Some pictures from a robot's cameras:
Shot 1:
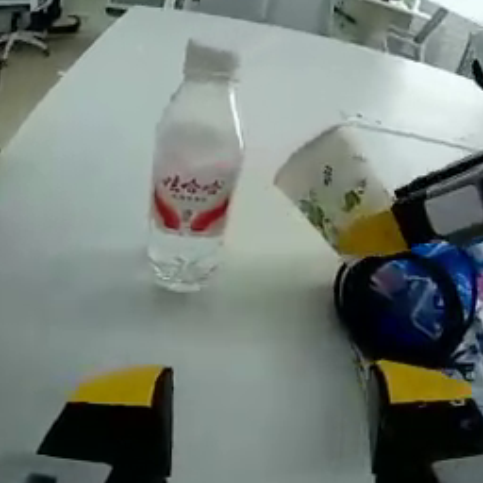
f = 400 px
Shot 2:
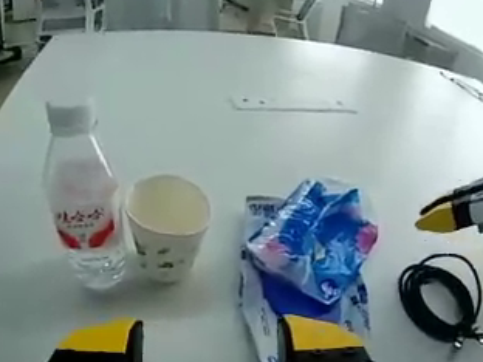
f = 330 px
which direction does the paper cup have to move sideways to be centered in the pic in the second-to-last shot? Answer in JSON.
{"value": "left"}

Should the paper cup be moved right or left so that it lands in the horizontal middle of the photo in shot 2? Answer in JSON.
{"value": "right"}

